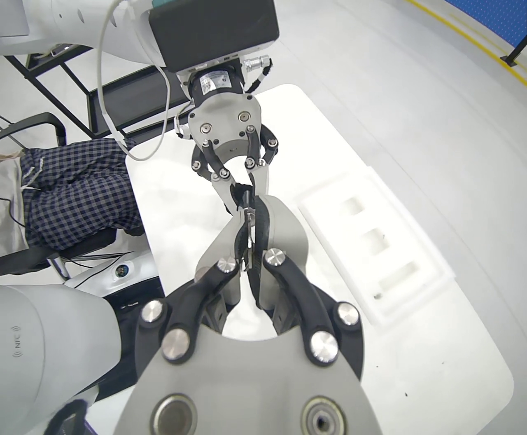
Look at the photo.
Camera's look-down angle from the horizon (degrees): 73
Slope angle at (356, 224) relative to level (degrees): 1
